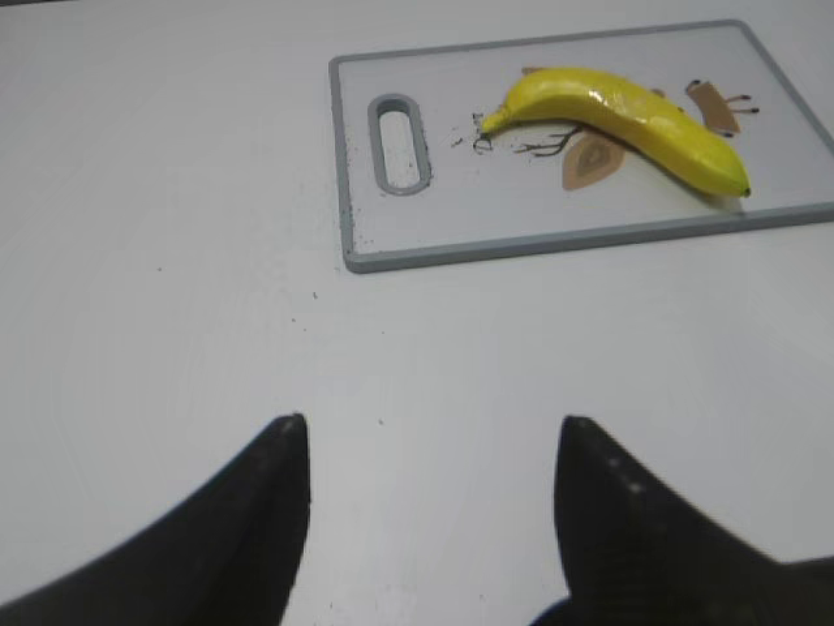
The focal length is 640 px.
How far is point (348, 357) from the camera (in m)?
0.386
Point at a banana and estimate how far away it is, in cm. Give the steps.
Position in the image: (597, 98)
Edge pixels: (508, 94), (735, 153)
Apparent size = √((735 - 508)² + (153 - 94)²) = 235 px
True size ≈ 16.0 cm
Depth = focal length · true size / apparent size = 640 · 16.0 / 235 = 43.6 cm
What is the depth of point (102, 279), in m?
0.430
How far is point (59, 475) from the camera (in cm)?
35.2
